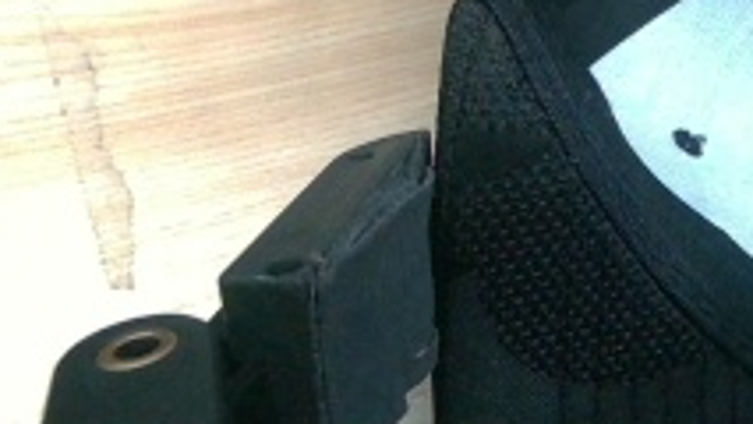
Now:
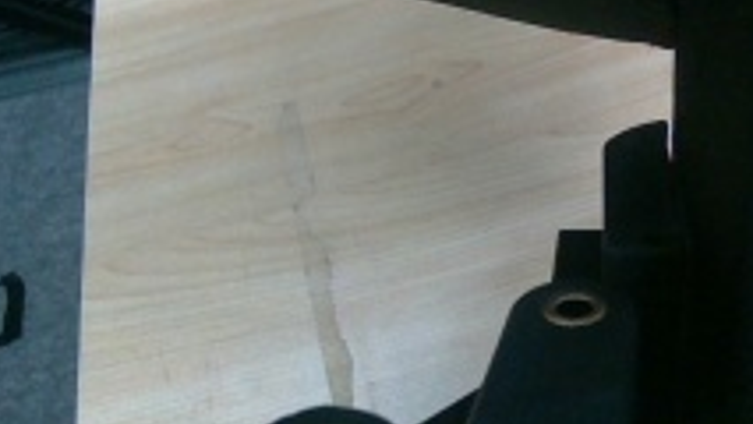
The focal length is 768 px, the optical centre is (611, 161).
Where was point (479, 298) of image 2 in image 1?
[324, 117]
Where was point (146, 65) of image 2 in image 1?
out of view
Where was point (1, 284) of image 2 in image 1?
out of view
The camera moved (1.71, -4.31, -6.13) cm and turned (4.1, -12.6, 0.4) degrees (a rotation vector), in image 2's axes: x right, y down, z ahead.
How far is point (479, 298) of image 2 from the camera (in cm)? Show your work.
Same point in image 1: (324, 117)
Lens distortion: small
Without the rotation = (324, 117) rotated by (-4.1, 12.6, -0.4) degrees = (505, 174)
Parallax in y = 174 - 298 = -124 px
Pixels from centre = 174 - 161 = 13 px
Depth = (focal length * move down - pixels from centre * move ahead) / parallax = (768 * (-4.31) - 13 * (-6.13)) / (-124) = (-3310.08 - (-79.69)) / (-124) = -3230.39 / (-124) = 26.1 cm
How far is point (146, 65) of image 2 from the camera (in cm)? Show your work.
Same point in image 1: out of view, so can't triangulate
Depth: about 33.0 cm
